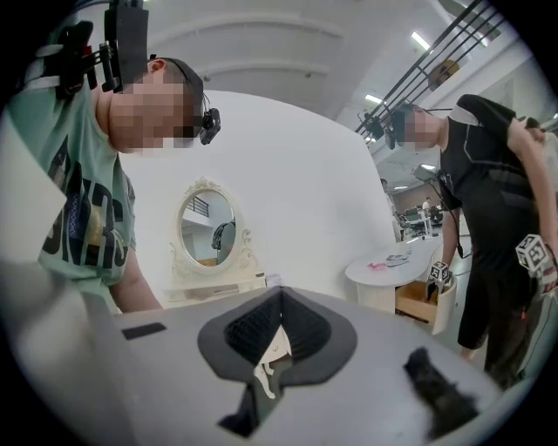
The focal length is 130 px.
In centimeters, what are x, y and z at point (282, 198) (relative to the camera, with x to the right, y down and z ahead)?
(0.9, -19.2, 100.2)

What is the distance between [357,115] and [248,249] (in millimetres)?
6606

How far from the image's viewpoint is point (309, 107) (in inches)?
167.08

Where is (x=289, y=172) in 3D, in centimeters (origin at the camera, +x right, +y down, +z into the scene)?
(6.7, -42.3, 104.5)

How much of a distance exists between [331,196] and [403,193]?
607.1cm

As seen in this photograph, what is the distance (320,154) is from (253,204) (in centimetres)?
78.6

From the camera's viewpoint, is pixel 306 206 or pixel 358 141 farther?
pixel 358 141

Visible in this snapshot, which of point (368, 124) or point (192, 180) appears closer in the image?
point (192, 180)

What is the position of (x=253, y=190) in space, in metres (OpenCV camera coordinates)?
(-0.217, -0.249, 0.970)

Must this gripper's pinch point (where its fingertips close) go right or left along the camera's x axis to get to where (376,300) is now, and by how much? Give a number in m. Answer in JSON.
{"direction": "right", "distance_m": 0.546}

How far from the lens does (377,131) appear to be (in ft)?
9.192

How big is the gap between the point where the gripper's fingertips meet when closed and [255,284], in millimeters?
753

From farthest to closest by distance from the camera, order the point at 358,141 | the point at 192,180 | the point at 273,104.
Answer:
the point at 358,141 → the point at 273,104 → the point at 192,180

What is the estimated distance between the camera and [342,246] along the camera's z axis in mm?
1040

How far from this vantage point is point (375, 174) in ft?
4.071

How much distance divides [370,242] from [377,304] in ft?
2.158

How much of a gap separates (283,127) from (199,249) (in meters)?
1.315

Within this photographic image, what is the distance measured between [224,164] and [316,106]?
5.539m

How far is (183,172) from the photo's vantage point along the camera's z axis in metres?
0.892

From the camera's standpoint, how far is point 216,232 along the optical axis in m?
0.920

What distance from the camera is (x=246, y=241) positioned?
35.76 inches

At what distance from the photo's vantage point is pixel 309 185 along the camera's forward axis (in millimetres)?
1059

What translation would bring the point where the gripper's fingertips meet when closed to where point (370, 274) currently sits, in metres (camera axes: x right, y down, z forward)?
(0.535, 0.255, 0.555)

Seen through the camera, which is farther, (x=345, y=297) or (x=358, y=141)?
(x=358, y=141)

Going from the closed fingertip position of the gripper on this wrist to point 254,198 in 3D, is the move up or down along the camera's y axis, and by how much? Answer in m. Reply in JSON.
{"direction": "up", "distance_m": 0.239}

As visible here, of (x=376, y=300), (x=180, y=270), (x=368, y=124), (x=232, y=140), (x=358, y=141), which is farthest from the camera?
(x=368, y=124)

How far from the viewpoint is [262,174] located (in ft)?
3.283
